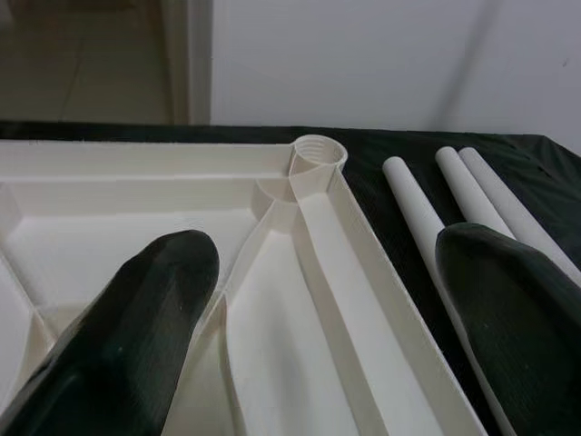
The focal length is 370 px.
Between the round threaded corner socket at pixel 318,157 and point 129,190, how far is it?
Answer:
14 cm
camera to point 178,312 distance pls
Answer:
8 cm
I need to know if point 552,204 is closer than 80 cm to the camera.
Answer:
Yes
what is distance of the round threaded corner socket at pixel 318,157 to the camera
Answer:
28 cm
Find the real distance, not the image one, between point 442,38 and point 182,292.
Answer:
50 cm
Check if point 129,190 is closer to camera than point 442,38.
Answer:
Yes
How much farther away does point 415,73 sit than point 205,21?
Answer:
11 cm
